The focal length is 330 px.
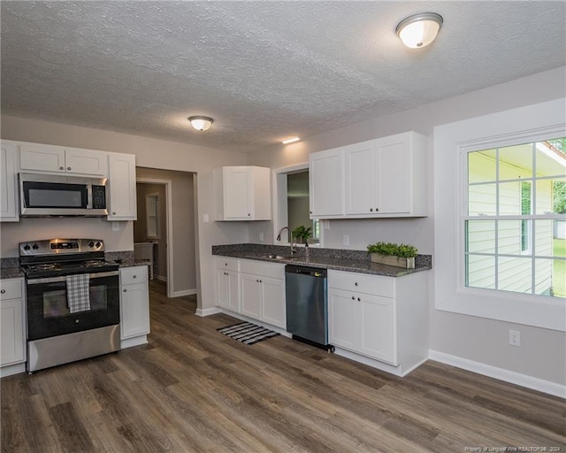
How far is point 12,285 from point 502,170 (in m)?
4.33

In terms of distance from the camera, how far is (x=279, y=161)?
15.4 feet

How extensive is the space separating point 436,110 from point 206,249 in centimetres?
342

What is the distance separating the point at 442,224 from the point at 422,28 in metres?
1.78

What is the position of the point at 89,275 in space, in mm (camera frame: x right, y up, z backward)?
(-1870, -475, -3160)

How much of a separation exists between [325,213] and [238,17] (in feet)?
7.39

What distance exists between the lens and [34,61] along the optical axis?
7.27 feet

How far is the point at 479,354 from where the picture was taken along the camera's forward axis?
2.82 meters

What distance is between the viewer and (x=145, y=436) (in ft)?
6.75

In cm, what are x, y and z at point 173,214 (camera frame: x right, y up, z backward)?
(-198, 22, -593)

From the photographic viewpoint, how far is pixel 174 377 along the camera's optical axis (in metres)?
2.84

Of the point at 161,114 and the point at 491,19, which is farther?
the point at 161,114

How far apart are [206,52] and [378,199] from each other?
6.44 feet

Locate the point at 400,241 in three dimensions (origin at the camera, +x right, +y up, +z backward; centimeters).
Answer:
(119, -16, -332)

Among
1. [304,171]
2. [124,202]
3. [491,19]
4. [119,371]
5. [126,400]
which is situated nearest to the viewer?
[491,19]

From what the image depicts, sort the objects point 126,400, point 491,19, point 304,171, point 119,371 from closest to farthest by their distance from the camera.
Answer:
point 491,19 → point 126,400 → point 119,371 → point 304,171

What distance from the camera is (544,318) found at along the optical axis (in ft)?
8.12

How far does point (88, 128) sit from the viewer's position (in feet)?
12.2

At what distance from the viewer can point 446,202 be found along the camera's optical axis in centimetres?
301

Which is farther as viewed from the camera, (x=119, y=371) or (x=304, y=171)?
(x=304, y=171)

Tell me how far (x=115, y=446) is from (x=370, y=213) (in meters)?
2.69

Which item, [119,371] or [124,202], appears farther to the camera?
[124,202]

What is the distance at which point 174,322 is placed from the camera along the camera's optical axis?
4418mm
